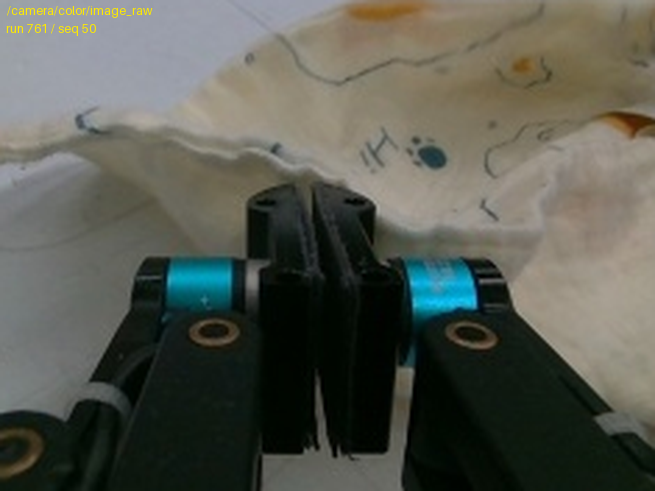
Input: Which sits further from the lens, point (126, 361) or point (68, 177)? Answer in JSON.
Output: {"estimate": "point (68, 177)"}
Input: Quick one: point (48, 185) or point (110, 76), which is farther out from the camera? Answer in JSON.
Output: {"estimate": "point (110, 76)"}
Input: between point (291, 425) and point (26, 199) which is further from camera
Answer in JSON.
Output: {"estimate": "point (26, 199)"}
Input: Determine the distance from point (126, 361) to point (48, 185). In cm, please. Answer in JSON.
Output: {"estimate_cm": 11.5}
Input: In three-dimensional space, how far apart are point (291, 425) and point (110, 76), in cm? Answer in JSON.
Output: {"estimate_cm": 16.2}
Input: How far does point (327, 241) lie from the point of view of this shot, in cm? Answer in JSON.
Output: {"estimate_cm": 9.2}
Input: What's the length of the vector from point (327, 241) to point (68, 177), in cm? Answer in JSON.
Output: {"estimate_cm": 11.1}
